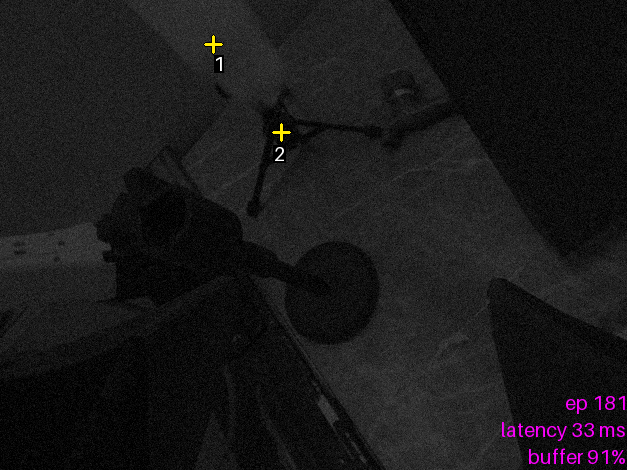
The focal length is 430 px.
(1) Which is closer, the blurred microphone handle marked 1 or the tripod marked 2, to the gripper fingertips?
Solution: The blurred microphone handle
